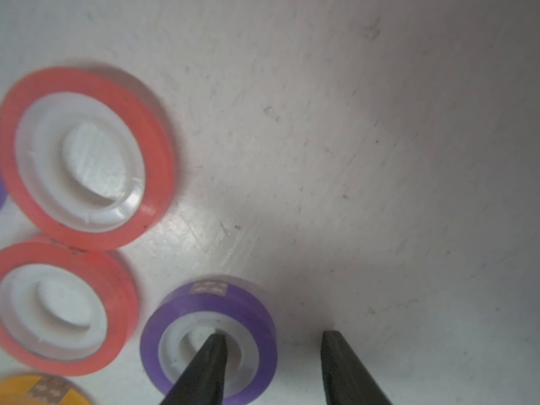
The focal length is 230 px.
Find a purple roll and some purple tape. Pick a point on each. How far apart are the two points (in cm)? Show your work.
Purple roll: at (208, 307), depth: about 8.2 cm
Purple tape: at (237, 304), depth: about 8.1 cm
Gap in the image plane: about 1.1 cm
Depth gap = 8.2 - 8.1 = 0.1 cm
Straight-line distance = sqrt(gap in the image plane^2 + depth gap^2) = sqrt(1.1^2 + 0.1^2) = 1.1 cm
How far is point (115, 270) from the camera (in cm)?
8.5
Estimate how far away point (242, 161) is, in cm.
7.8
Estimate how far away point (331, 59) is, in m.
0.071
